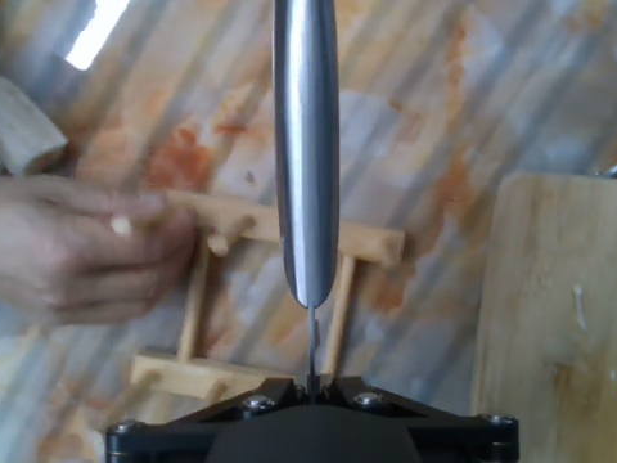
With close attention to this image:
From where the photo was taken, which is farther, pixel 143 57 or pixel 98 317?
pixel 143 57

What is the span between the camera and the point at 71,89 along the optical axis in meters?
0.372

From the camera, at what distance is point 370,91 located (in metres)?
0.362

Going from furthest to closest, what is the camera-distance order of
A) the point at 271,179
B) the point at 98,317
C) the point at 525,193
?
the point at 271,179 > the point at 525,193 > the point at 98,317

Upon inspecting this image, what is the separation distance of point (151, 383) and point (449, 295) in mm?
209

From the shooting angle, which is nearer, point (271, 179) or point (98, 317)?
point (98, 317)

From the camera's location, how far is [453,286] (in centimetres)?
37.7

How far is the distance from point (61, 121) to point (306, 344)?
214 mm

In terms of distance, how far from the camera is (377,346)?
1.266ft

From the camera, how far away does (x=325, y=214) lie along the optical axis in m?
0.155

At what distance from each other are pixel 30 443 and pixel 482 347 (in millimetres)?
314

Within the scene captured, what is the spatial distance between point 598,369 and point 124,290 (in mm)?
290

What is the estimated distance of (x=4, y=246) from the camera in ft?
0.957

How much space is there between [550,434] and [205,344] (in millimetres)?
231

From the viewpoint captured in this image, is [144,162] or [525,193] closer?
[525,193]

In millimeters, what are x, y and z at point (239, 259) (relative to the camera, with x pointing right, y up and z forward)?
(-45, -18, 382)

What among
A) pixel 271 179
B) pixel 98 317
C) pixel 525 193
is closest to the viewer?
pixel 98 317

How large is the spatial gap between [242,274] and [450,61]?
0.189 metres

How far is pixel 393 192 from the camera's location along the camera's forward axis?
37.0 cm

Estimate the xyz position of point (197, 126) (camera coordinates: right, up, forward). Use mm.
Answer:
(-71, 67, 371)

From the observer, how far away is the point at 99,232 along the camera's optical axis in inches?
11.73

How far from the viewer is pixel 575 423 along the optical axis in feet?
1.205

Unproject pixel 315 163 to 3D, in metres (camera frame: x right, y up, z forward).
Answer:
(0.002, 0.017, 0.150)
